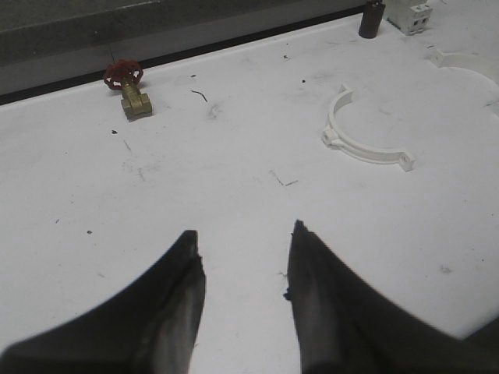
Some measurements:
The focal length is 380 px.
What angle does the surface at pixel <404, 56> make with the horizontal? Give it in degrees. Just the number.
0

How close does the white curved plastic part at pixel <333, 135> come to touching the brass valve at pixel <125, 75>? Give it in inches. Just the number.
9

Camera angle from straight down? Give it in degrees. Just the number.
37

